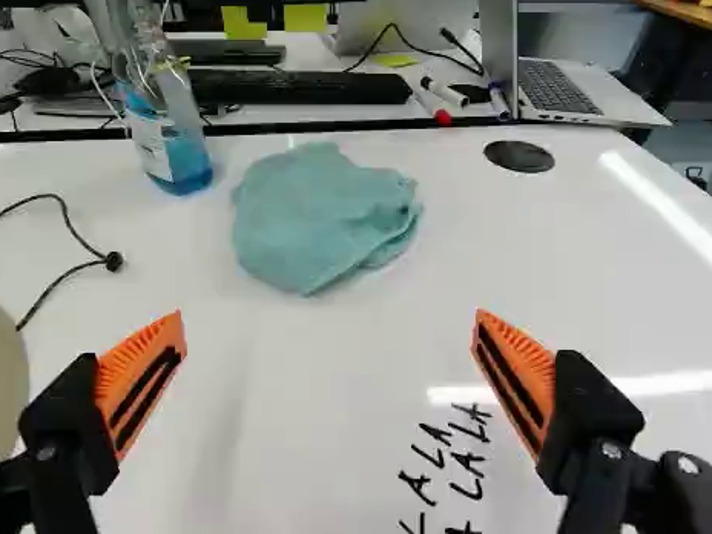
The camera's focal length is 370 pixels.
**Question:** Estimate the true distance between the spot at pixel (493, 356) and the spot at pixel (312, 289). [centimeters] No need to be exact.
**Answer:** 17

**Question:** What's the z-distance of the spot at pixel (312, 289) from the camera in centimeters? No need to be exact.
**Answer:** 31

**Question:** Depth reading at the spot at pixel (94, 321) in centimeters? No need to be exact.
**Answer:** 29

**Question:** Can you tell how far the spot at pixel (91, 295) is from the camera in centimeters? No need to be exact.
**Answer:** 31

